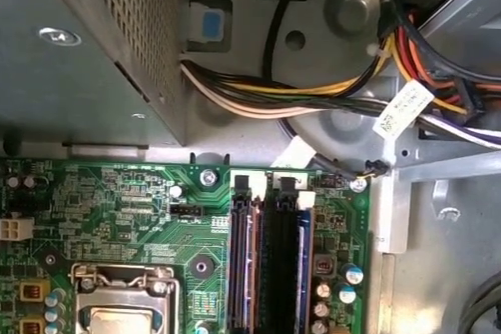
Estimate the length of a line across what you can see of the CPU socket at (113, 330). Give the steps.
Physical size: about 5.0 cm
Edge pixels: (75, 330), (178, 330)
Apparent size = 178 - 75 = 103 px
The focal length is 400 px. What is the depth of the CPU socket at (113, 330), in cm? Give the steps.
Depth = focal length * physical size / apparent size = 400 * 5.0 / 103 = 19.4 cm
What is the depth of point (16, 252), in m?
0.194
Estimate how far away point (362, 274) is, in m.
0.184
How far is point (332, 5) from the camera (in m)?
0.194
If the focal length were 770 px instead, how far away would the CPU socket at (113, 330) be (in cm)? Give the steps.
Depth = focal length * physical size / apparent size = 770 * 5.0 / 103 = 37.4 cm
